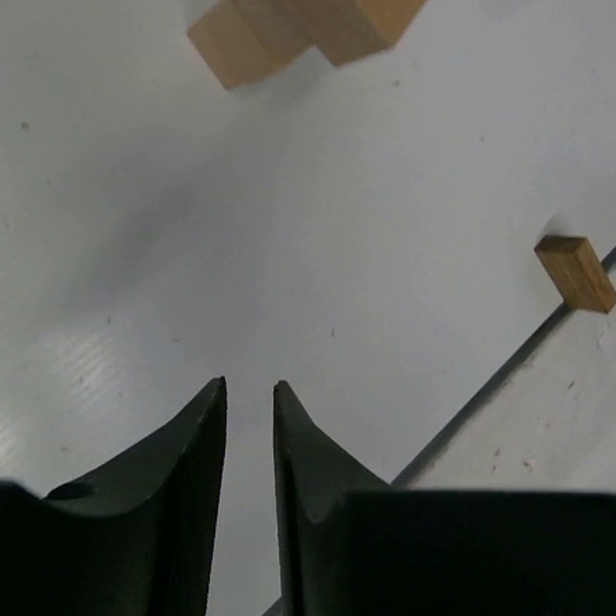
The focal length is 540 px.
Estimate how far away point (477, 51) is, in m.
0.301
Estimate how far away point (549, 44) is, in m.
0.321
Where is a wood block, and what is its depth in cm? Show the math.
Pixel: (569, 258)
Edge pixels: (557, 286), (600, 261)
Size in the image = √((600 − 557)² + (286 − 261)²) = 50 px
True size ≈ 3.2 cm
Depth = focal length × true size / size in the image = 540 × 3.2 / 50 = 34.6 cm
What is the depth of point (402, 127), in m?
0.291
